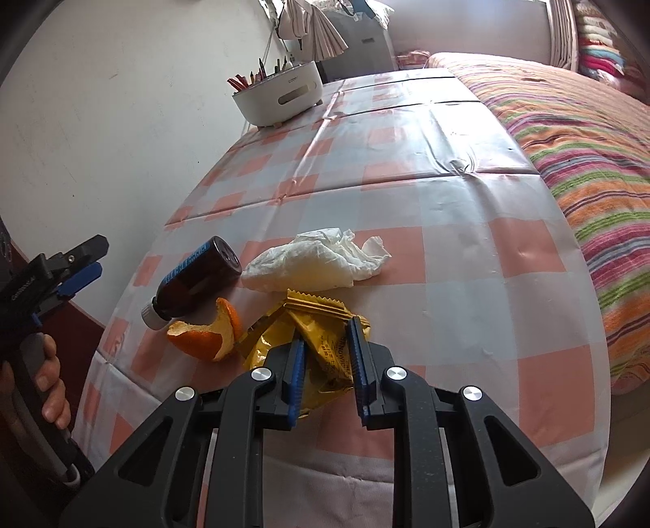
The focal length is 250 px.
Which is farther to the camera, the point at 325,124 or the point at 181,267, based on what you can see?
the point at 325,124

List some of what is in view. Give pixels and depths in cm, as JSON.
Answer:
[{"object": "yellow snack wrapper", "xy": [313, 337], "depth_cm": 10.2}, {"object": "orange peel", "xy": [209, 334], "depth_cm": 15.7}, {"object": "crumpled white tissue", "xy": [317, 260], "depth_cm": 15.7}]

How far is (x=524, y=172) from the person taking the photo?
0.609 feet

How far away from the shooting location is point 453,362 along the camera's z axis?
0.12m

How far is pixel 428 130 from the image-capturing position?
0.29 m

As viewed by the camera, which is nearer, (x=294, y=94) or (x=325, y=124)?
(x=325, y=124)

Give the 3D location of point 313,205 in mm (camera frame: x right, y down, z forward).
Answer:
(-13, -63, 253)

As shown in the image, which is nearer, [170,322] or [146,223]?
[170,322]

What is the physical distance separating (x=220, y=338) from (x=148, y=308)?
10.1 centimetres

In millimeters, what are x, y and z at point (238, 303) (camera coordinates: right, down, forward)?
(-75, 31, 202)

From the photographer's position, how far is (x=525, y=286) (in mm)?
126

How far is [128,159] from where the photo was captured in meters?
0.45

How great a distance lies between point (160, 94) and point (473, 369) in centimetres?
88.9

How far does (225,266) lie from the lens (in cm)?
20.1

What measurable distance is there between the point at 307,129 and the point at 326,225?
0.29 metres

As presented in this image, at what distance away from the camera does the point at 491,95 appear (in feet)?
1.12

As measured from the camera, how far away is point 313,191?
273 mm

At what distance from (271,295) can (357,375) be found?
0.13 m
